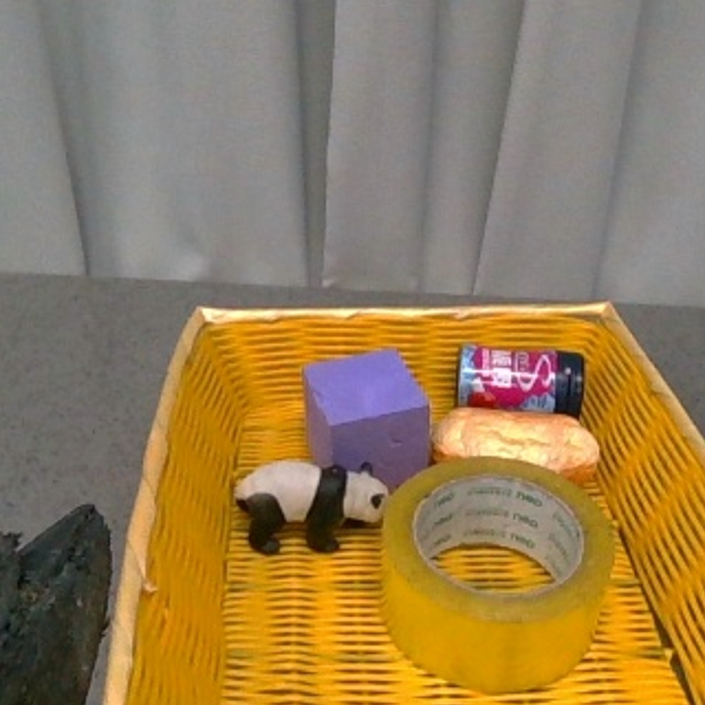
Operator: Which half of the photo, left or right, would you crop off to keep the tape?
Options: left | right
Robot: left
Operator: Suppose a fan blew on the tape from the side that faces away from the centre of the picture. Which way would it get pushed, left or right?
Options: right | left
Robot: left
